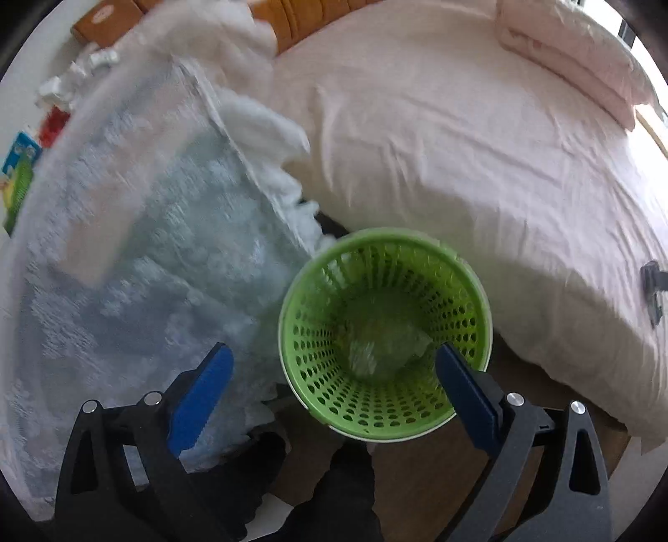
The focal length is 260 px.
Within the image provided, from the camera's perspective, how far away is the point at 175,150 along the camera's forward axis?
141 mm

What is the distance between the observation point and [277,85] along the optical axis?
1.617 feet

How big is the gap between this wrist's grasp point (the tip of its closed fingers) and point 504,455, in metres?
0.097

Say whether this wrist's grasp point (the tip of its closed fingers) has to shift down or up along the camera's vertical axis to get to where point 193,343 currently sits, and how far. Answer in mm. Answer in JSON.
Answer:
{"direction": "down", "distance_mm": 43}

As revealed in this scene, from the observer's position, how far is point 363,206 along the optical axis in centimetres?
41.1

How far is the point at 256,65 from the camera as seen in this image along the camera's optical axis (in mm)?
527

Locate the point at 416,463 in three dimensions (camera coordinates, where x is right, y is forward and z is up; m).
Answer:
(0.280, 0.668, -0.644)

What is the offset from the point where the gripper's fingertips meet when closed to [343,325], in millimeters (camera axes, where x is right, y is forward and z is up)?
(19, 378, -65)

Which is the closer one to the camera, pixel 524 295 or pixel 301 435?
pixel 524 295

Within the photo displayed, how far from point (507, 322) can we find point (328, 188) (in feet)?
1.318

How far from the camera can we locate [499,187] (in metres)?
0.346

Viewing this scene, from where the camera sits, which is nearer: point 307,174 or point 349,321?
point 307,174

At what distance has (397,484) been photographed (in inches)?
25.67

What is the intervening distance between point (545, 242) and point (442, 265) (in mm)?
194

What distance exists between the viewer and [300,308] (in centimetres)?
34.7

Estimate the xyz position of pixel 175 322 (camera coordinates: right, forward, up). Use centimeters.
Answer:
(-15.7, 21.8, -4.8)

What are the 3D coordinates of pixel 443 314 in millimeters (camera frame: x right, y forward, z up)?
(188, 410, -68)

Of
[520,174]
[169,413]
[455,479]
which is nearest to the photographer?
[169,413]

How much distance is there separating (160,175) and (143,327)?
0.134m

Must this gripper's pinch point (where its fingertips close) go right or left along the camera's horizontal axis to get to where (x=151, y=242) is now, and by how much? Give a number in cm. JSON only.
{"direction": "left", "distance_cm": 13.8}

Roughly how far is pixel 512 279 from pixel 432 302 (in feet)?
0.493

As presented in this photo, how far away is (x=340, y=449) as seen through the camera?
2.231ft

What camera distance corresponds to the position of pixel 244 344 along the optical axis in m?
0.341

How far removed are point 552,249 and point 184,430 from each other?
0.472 meters

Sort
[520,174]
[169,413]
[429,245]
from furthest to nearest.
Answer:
1. [520,174]
2. [429,245]
3. [169,413]

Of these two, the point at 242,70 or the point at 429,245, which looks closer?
the point at 429,245

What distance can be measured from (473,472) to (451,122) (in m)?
1.068
